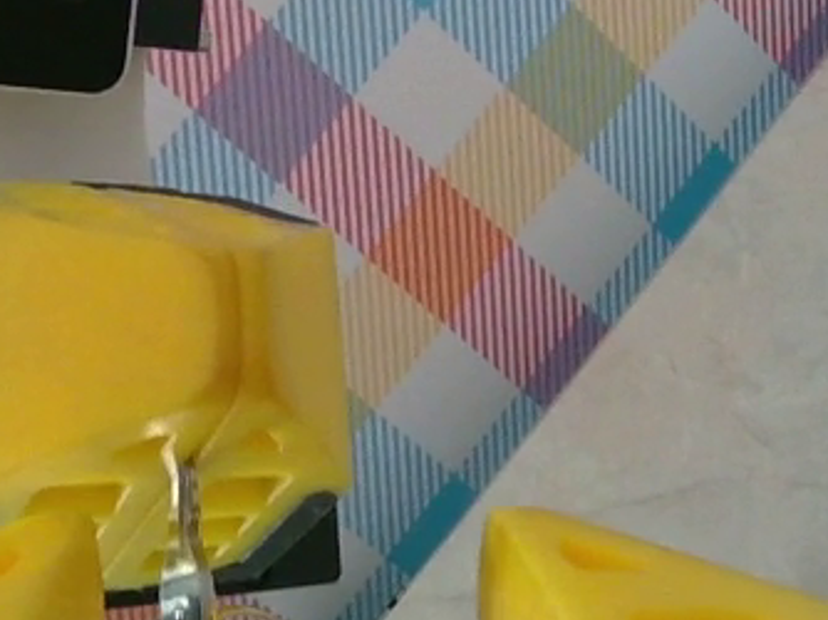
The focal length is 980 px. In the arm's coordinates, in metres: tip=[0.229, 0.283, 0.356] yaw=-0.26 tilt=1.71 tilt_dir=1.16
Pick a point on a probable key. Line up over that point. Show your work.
Probable key: pixel (187, 574)
Where the gripper would land: (286, 559)
Offset right in the picture ≈ -0.012 m
Offset up in the picture ≈ 0.005 m
Picture right, in the arm's axes = (cos(yaw), sin(yaw)) = (cos(-0.26), sin(-0.26)) = (0.966, -0.257)
Picture up, in the arm's axes = (-sin(yaw), cos(yaw)) = (0.257, 0.966)
Move = offset right · picture right + offset up · picture up = -0.012 · (0.966, -0.257) + 0.005 · (0.257, 0.966) = (-0.010, 0.008) m
Target = tip + move = (0.229, 0.283) + (-0.010, 0.008) = (0.219, 0.291) m
Distance to move = √((-0.010)² + 0.008²) = 0.013 m
Lined up to begin with (within 0.02 m)? 0.013 < 0.02, so yes
